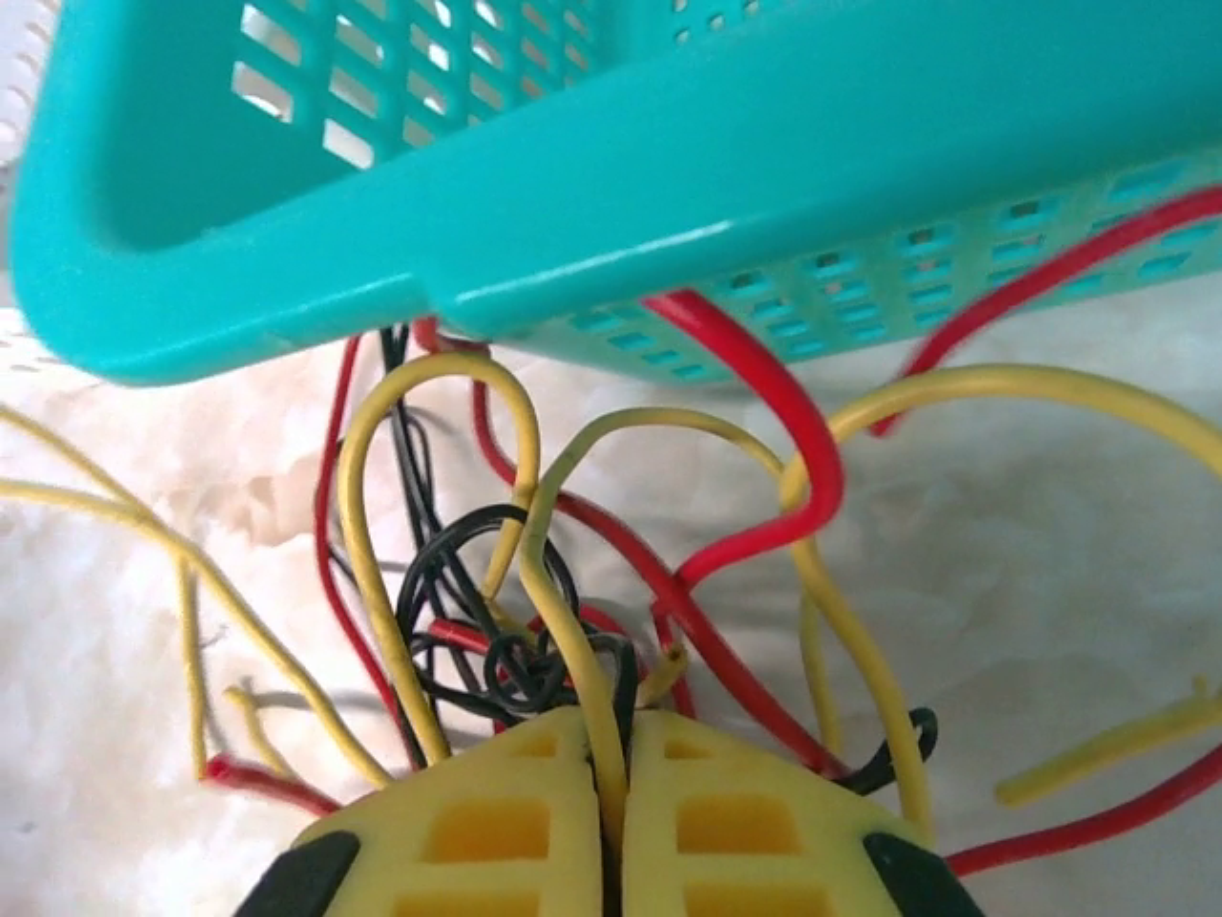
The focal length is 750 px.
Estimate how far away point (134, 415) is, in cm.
25.1
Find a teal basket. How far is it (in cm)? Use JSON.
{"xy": [260, 180], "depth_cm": 9.8}
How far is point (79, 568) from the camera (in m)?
0.24
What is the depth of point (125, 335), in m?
0.07
